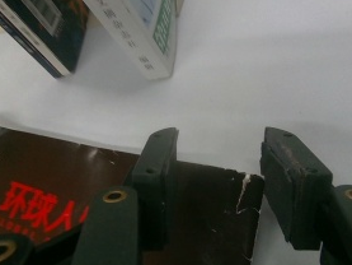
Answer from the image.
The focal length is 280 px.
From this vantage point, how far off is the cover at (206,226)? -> about 92 millimetres
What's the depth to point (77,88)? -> about 187 millimetres
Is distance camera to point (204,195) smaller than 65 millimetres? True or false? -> false
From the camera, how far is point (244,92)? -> about 138 millimetres
